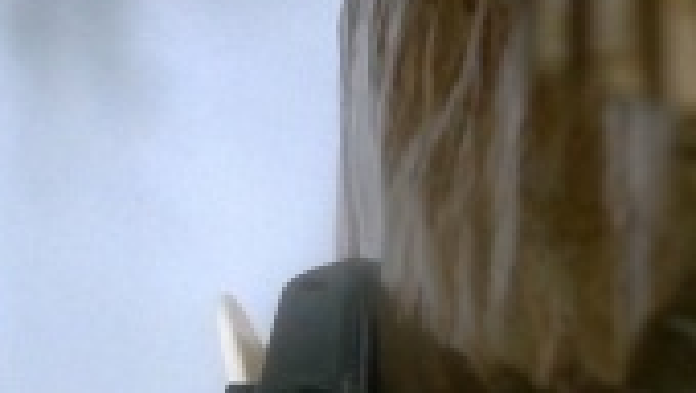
depth of the spot at (284,124) (cm):
30.6
the spot at (2,83) distance from the spot at (38,51) (cm):
2.0
the spot at (284,202) distance from viewpoint (cm):
28.5
